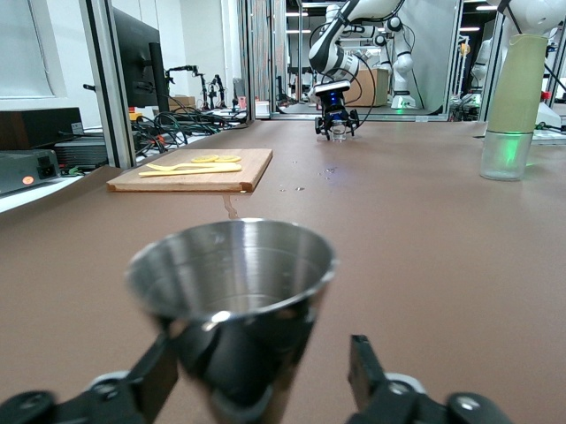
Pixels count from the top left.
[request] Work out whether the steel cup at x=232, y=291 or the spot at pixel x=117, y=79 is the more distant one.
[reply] The spot at pixel x=117, y=79
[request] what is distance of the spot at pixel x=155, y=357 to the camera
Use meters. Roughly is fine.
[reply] 0.13 meters
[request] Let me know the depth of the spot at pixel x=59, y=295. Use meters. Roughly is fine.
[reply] 0.27 meters
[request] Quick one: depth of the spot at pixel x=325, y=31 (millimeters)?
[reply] 1189 millimeters
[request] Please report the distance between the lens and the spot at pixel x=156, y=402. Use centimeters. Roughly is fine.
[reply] 13 centimeters
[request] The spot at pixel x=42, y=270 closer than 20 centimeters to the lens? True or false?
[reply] False
